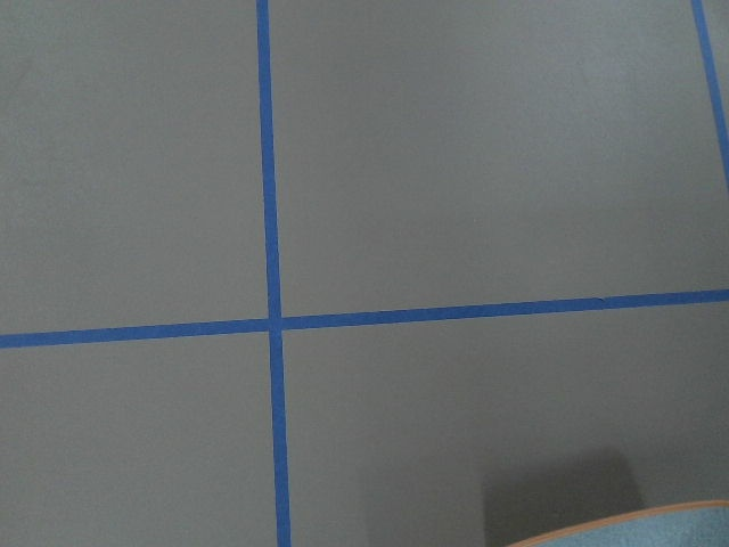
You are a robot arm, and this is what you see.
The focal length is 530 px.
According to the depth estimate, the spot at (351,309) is 0.422 m from the camera.
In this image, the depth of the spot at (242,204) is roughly 0.430 m.
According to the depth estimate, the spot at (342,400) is 0.410 m from the camera.
